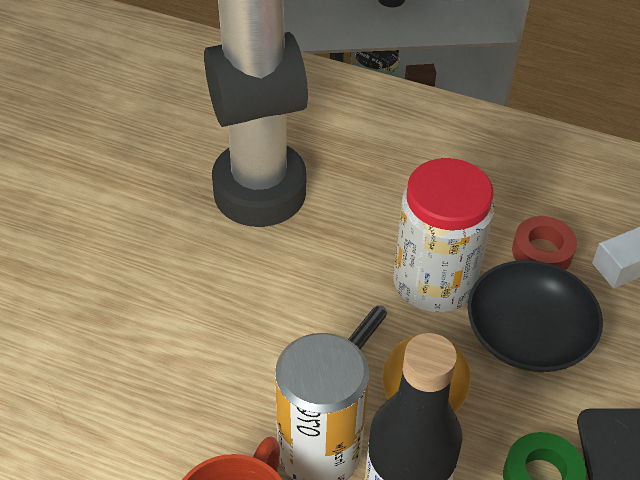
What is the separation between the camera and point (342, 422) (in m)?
0.715

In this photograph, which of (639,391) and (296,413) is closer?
(296,413)

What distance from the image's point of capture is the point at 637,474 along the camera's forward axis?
79.4 centimetres

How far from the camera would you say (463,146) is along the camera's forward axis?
3.384ft

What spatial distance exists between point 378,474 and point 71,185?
18.45 inches

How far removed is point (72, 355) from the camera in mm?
864

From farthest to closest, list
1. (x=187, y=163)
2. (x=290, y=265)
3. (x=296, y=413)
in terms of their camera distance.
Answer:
(x=187, y=163) > (x=290, y=265) > (x=296, y=413)

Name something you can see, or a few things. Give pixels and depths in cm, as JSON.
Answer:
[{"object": "bowl", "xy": [535, 316], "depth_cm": 89.3}]

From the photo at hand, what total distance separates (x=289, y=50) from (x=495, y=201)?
266 millimetres

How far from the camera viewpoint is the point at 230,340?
0.876m

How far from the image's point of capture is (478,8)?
1805 millimetres

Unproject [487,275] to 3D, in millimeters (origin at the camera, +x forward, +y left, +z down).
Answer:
(891, -146, 31)

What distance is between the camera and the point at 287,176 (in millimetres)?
953

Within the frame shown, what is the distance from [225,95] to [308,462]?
30.1cm

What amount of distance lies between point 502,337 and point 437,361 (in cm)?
30.0

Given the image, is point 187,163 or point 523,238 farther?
point 187,163

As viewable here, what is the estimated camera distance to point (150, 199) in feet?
3.209

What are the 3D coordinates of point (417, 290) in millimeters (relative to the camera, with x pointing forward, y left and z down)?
(877, -84, 43)
